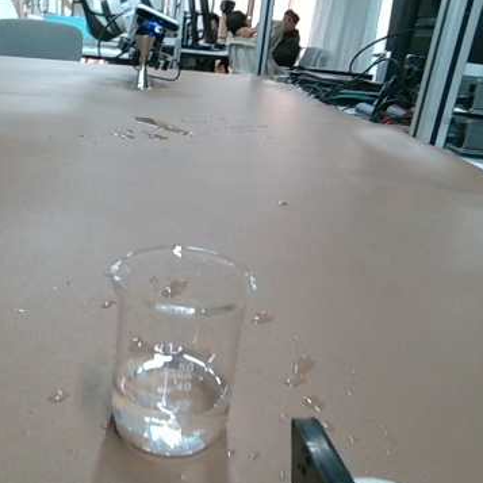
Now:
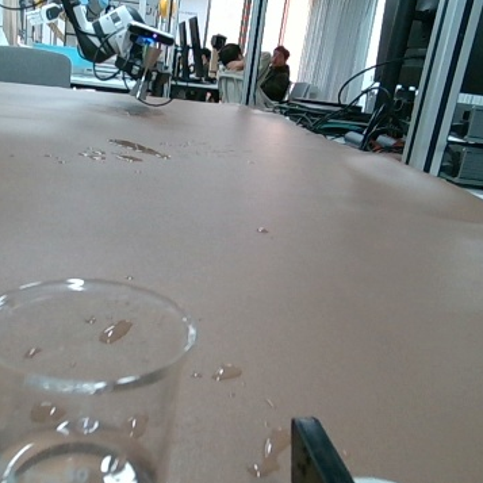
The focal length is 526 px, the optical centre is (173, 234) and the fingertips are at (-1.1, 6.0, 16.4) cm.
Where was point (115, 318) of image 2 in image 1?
[172, 278]
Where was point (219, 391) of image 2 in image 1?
[257, 331]
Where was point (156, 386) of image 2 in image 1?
[228, 316]
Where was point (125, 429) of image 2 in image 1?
[201, 353]
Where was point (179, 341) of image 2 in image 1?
[242, 287]
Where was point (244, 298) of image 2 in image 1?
[271, 261]
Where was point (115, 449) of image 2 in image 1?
[197, 362]
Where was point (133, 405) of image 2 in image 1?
[207, 333]
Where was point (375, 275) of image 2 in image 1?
[383, 241]
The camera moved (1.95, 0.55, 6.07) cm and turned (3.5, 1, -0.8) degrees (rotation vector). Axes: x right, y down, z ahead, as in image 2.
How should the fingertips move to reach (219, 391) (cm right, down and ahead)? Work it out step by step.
In image 1: (257, 331)
Lens distortion: small
Without the rotation = (257, 331) rotated by (-3.5, -1, 0.8) degrees = (247, 365)
Shift in x = 247 − 219 = 28 px
Pixels from centre = 247 − 173 = 74 px
Depth = (focal length × move right − pixels from centre × move ahead) ÷ shift = (526 × 1.95 − 74 × 6.07) ÷ 28 = (1025.7 − 449.18) ÷ 28 = 576.52 ÷ 28 = 20.6 cm
Right of the camera = (x − centre x) × depth ÷ focal length = (219 − 173) × 20.6 ÷ 526 = 1.8 cm
Down from the camera = (y − centre y) × depth ÷ focal length = (391 − 234) × 20.6 ÷ 526 = 6.1 cm
From the fingertips = (right, down, depth) − fingertips = (1.8, 6.1, 20.6) − (-1.1, 6.0, 16.4) = (2.9, 0.1, 4.2) cm
Is that point where the fingertips would close? no
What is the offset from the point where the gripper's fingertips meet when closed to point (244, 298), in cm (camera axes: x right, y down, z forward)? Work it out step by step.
In image 1: (271, 261)
Lens distortion: small
Without the rotation = (271, 261) rotated by (-3.5, -1, 0.8) degrees = (261, 295)
Shift in x = 261 − 244 = 17 px
Pixels from centre = 261 − 173 = 88 px
Depth = (focal length × move right − pixels from centre × move ahead) ÷ shift = (526 × 1.95 − 88 × 6.07) ÷ 17 = (1025.7 − 534.16) ÷ 17 = 491.54 ÷ 17 = 28.9 cm
Right of the camera = (x − centre x) × depth ÷ focal length = (244 − 173) × 28.9 ÷ 526 = 3.9 cm
Down from the camera = (y − centre y) × depth ÷ focal length = (298 − 234) × 28.9 ÷ 526 = 3.5 cm
From the fingertips = (right, down, depth) − fingertips = (3.9, 3.5, 28.9) − (-1.1, 6.0, 16.4) = (5.0, -2.5, 12.5) cm
Is that point where the fingertips would close? no
